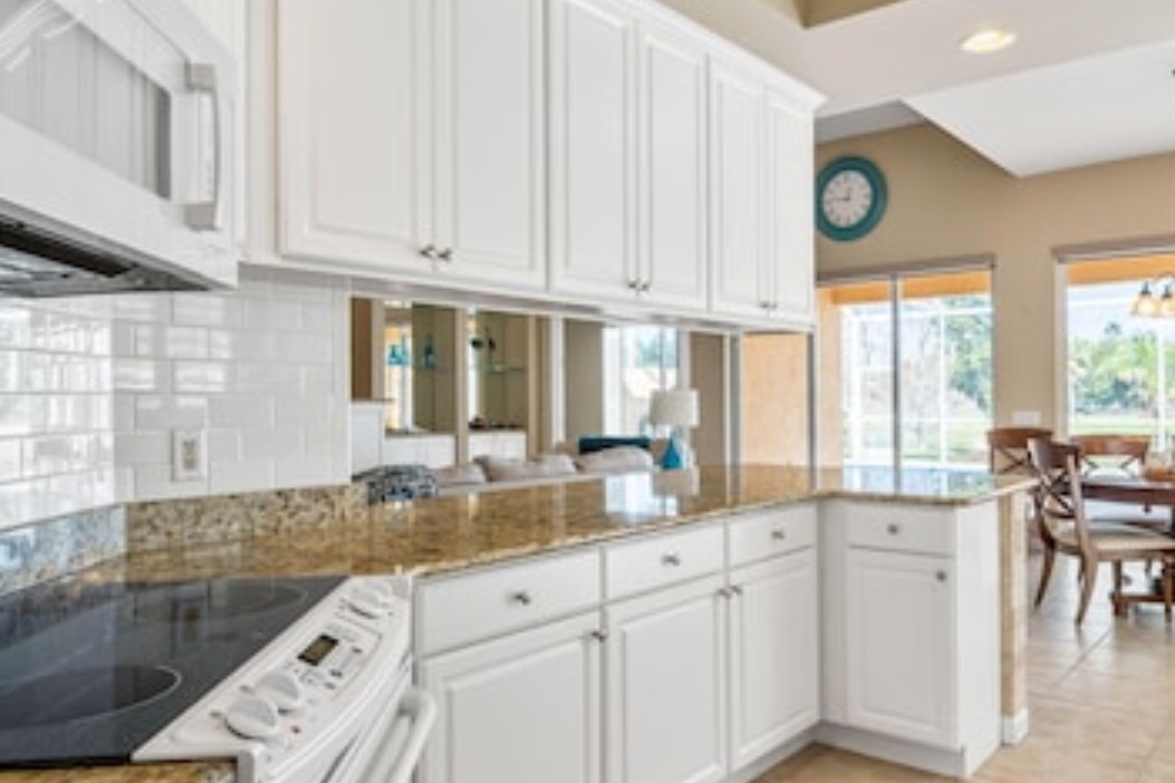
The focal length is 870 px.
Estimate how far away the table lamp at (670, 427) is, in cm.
377.5
